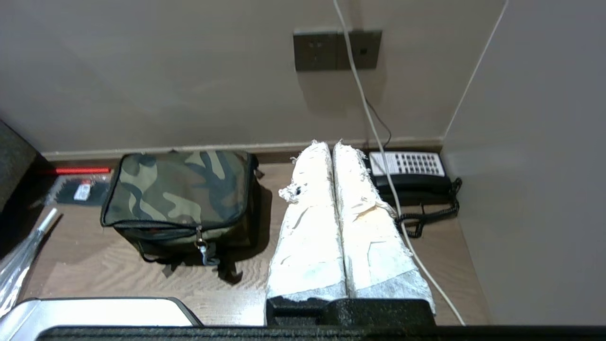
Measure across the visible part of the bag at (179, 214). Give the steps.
Real size: about 27.3 cm
Endpoints: (178, 261), (182, 152)
Size in the image = sqrt((182 - 178)^2 + (261 - 152)^2) = 109 px
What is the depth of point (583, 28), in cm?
40.7
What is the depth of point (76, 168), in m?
0.924
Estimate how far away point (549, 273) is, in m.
0.485
